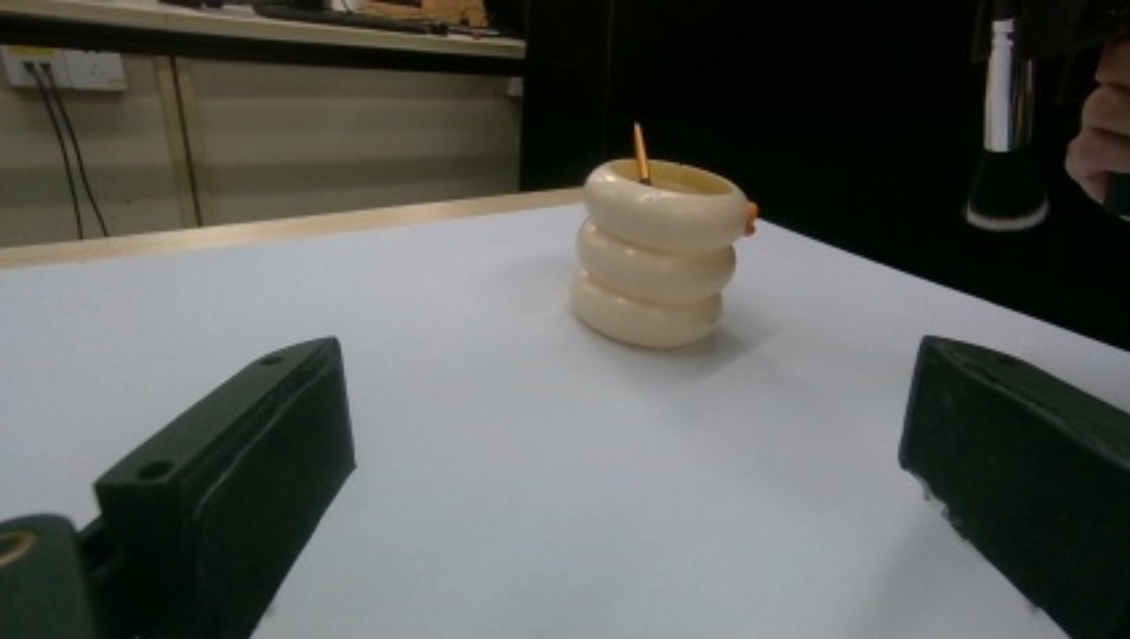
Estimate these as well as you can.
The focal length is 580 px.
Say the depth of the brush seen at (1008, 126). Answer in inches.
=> 7.9 inches or so.
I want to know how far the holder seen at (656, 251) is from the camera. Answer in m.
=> That's 0.333 metres.
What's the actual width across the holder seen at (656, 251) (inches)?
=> My estimate is 3.8 inches.
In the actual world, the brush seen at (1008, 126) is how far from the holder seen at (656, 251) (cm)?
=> It comes to 17.0 centimetres.
